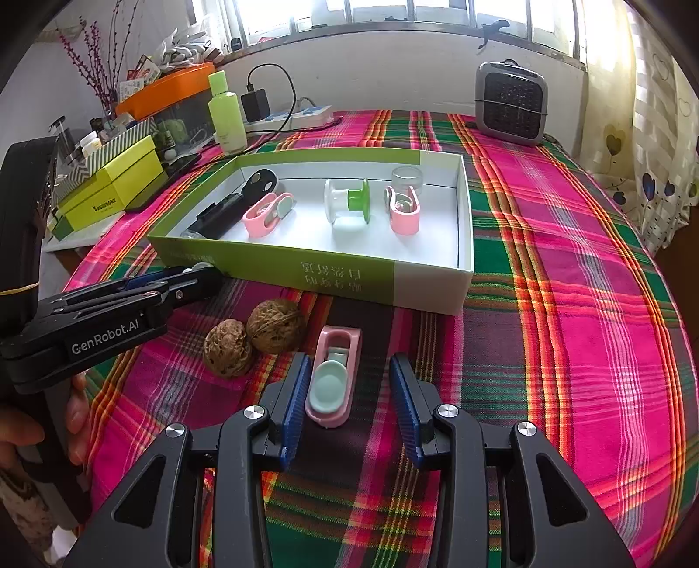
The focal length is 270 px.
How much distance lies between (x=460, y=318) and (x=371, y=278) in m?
0.06

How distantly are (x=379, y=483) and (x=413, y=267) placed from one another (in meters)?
0.10

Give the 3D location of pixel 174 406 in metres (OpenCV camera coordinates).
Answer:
(-0.100, 0.066, 0.122)

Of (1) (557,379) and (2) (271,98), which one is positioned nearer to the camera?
(1) (557,379)

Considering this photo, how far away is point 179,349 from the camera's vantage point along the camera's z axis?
0.15 meters

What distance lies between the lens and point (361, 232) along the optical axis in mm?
195

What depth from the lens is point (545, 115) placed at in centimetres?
25.4

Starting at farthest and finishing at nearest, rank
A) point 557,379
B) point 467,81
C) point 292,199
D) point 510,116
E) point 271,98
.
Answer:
point 271,98 > point 467,81 > point 510,116 > point 292,199 > point 557,379

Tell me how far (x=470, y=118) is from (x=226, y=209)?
486 millimetres

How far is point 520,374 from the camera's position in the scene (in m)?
0.11

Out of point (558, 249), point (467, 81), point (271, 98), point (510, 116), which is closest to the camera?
point (558, 249)

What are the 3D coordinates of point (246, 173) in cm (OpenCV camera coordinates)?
(-11.7, -13.9, 27.5)

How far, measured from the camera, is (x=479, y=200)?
0.698 ft

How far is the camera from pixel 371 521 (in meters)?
0.08

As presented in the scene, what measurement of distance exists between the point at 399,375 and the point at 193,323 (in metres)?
0.14

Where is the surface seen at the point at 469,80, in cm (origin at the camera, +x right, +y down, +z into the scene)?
(27.4, -47.8, 41.4)

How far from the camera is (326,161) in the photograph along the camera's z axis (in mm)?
240

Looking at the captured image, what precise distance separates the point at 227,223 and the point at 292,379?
173 millimetres

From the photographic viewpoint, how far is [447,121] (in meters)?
0.39

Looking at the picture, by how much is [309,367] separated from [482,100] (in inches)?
16.98

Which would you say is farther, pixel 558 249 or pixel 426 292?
pixel 558 249

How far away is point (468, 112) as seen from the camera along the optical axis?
1.558 ft
